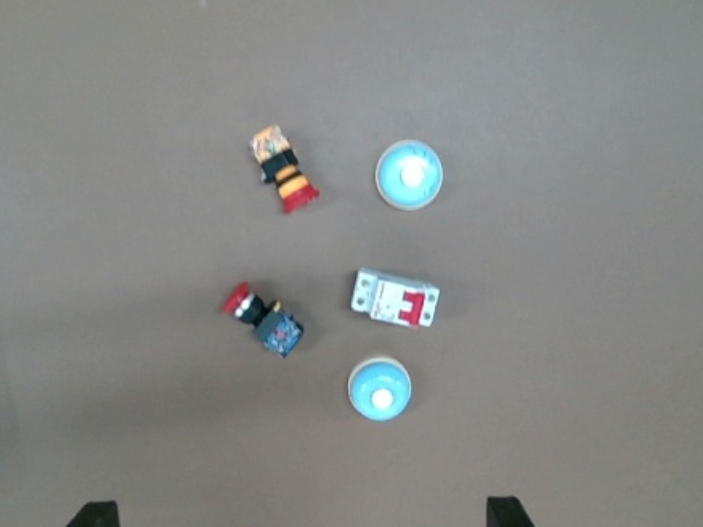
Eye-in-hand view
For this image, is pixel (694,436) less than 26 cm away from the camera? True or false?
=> False
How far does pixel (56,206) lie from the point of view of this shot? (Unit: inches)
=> 23.9 in
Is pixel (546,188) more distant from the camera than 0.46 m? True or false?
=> True
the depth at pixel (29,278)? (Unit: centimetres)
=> 61.6 cm
